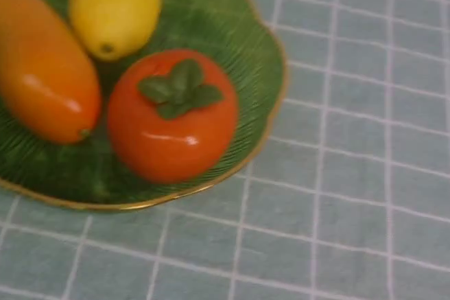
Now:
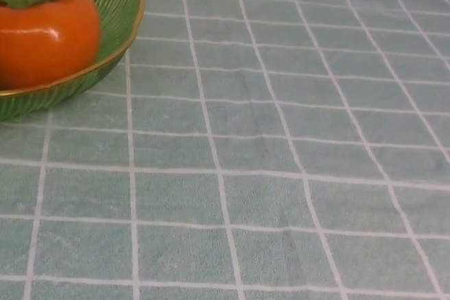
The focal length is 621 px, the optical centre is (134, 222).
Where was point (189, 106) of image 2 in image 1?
[303, 198]
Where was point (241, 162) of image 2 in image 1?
[337, 281]
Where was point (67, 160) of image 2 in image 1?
[178, 256]
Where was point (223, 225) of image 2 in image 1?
out of view
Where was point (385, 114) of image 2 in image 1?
out of view
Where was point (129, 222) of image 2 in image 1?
out of view
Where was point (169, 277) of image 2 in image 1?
out of view
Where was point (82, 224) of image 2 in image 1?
out of view
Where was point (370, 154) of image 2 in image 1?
out of view
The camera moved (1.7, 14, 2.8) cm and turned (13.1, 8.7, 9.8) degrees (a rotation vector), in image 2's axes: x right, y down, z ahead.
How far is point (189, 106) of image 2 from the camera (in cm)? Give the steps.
Same point in image 1: (303, 198)
Lens distortion: small
Corrected for the turn = (303, 198) rotated by (-13.1, -8.7, -9.8) degrees = (212, 319)
Parallax in y = 319 - 106 = 213 px
Pixels from centre = 319 - 222 = 97 px
Depth = (focal length · move down - pixels from centre · move ahead) / parallax = (621 · 14 - 97 · 2.8) / 213 = (8694 - 271.6) / 213 = 8422.4 / 213 = 39.5 cm
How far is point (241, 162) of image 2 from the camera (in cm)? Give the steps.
Same point in image 1: (337, 281)
Lens distortion: small
Corrected for the turn = (337, 281) rotated by (-13.1, -8.7, -9.8) degrees = (262, 396)
Parallax in y = 396 - 162 = 234 px
Pixels from centre = 396 - 222 = 174 px
Depth = (focal length · move down - pixels from centre · move ahead) / parallax = (621 · 14 - 174 · 2.8) / 234 = (8694 - 487.2) / 234 = 8206.8 / 234 = 35.1 cm
